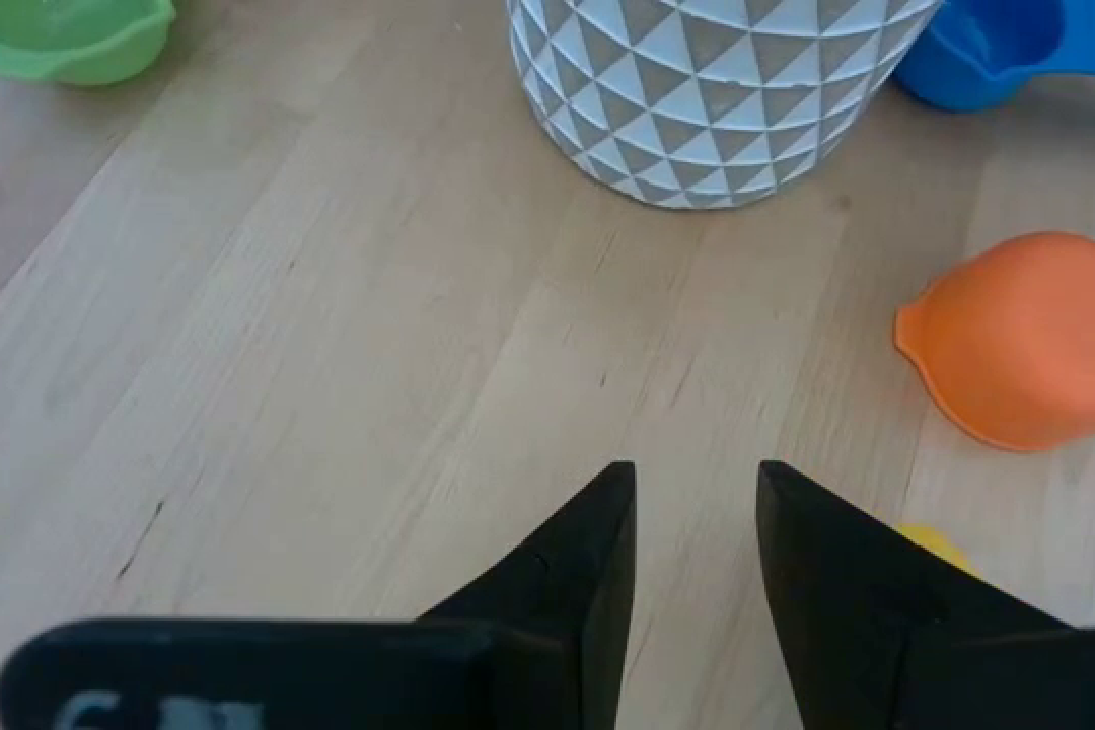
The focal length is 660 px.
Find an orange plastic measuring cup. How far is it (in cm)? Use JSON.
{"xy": [1035, 343], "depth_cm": 19.7}
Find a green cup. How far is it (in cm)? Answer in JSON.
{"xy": [69, 41], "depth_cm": 20.2}
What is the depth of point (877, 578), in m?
0.067
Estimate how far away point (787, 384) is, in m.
0.220
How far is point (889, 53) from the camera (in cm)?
17.1
